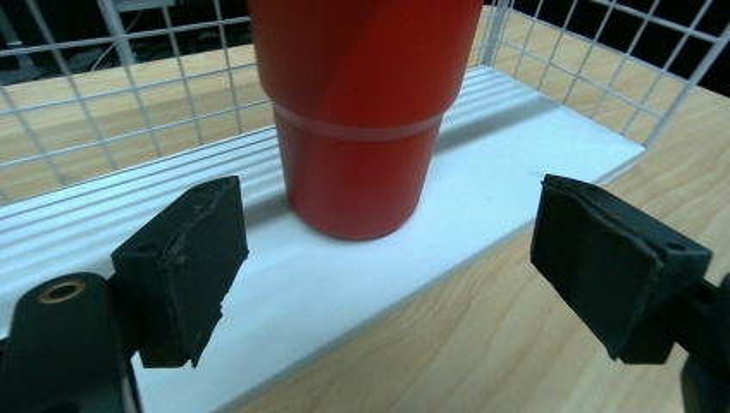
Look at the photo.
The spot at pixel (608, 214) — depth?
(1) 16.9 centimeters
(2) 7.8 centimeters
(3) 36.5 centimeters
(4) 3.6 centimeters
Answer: 2
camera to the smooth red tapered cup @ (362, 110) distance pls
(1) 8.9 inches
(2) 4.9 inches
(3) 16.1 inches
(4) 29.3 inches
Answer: 2
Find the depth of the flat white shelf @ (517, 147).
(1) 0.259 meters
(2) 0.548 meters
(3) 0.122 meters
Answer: 1
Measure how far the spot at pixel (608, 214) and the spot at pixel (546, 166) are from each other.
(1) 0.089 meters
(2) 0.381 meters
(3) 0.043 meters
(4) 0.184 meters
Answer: 4
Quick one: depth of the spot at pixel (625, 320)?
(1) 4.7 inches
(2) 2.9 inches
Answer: 2
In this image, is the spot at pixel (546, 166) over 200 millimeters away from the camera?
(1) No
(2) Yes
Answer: 2
